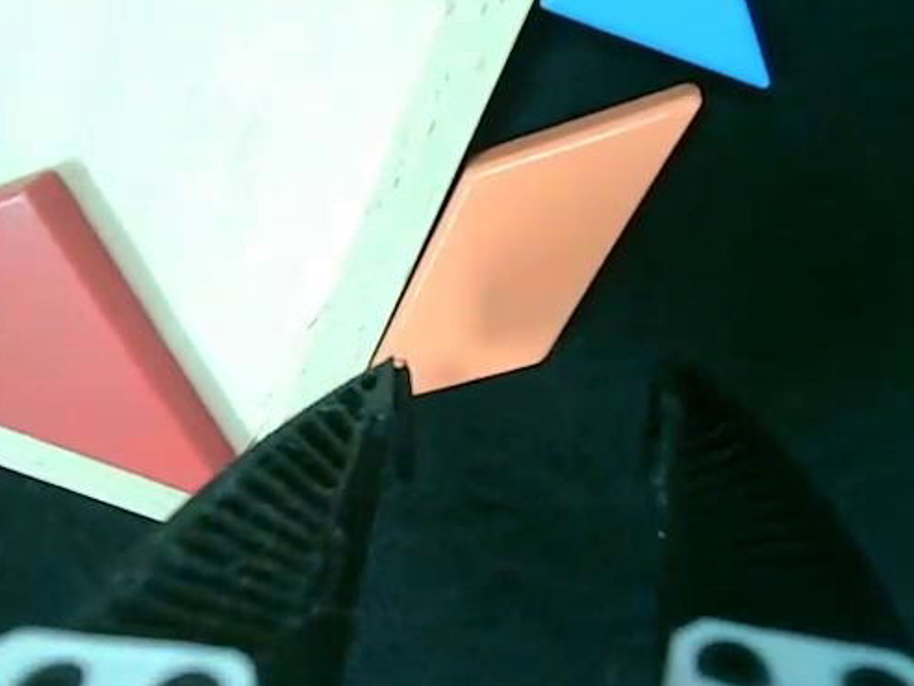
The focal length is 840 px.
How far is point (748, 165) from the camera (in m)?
0.131
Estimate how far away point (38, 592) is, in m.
0.177
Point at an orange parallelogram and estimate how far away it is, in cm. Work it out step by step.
Pixel: (534, 241)
Endpoints: (426, 391), (598, 112)
Apparent size = sqrt((598 - 426)**2 + (391 - 112)**2) = 328 px
Actual size ~ 5.6 cm
Distance from the camera = focal length * actual size / apparent size = 840 * 5.6 / 328 = 14.3 cm
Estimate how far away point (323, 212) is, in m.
0.134
